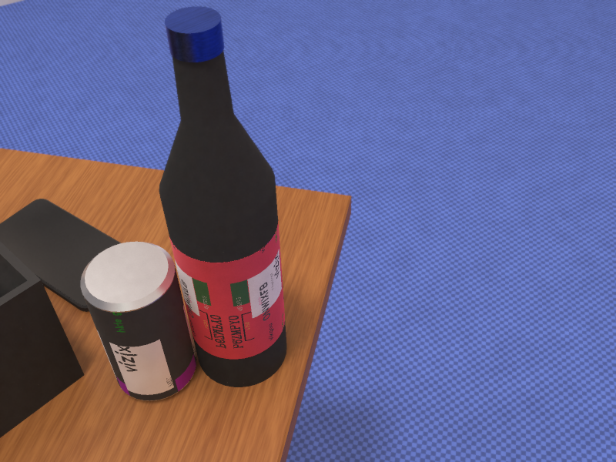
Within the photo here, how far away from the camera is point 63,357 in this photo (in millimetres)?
524

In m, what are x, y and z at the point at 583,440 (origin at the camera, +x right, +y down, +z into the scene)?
(0.540, 0.412, 1.311)

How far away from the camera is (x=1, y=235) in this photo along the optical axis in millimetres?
660

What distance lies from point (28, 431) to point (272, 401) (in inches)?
7.48

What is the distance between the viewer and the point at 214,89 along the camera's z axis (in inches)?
14.70

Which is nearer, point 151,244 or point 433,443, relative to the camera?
point 151,244

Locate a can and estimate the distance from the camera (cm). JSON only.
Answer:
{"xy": [141, 319], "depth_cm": 46.0}

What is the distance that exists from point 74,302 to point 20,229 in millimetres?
121

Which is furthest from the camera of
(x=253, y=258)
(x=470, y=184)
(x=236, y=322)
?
(x=470, y=184)

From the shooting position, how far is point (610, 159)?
6.311ft

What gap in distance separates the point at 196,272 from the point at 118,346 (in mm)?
88

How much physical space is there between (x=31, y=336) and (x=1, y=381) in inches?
1.53

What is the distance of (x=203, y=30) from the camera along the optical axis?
348 millimetres

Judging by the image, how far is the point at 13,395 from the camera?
1.650ft

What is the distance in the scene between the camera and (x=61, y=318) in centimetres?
59.6

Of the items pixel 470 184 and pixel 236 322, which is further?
pixel 470 184

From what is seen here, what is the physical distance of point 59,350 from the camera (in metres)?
0.517

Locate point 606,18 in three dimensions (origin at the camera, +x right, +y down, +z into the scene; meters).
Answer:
(1.123, -0.801, 2.513)
